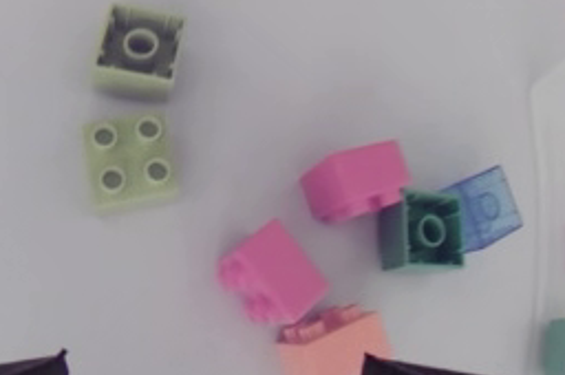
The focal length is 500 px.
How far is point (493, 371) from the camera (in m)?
0.216
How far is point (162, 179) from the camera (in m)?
0.175
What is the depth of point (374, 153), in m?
0.183
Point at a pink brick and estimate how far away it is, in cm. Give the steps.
Pixel: (268, 272)
Edge pixels: (243, 244), (302, 318)
Size in pixels = √((302 - 243)² + (318 - 244)²) = 95 px
Physical size ≈ 3.2 cm
Depth = focal length × physical size / size in pixels = 500 × 3.2 / 95 = 16.8 cm
